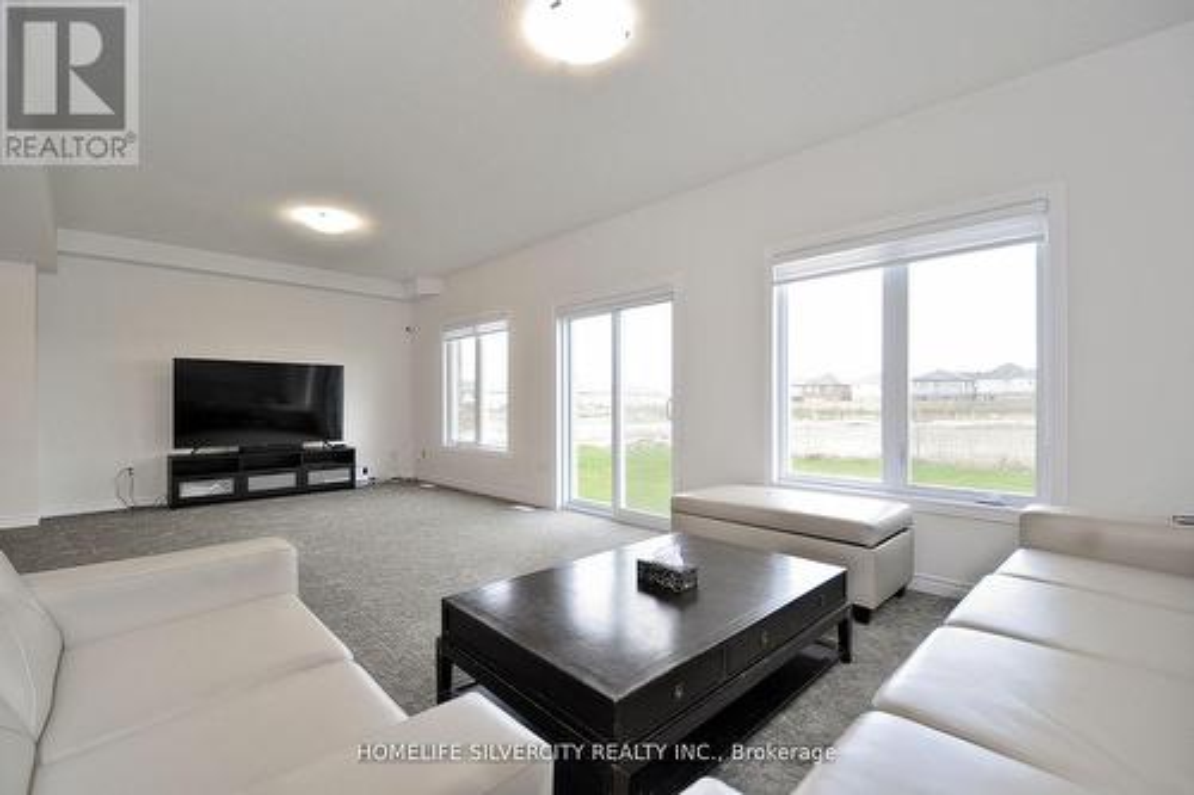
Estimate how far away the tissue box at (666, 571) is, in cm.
185.3
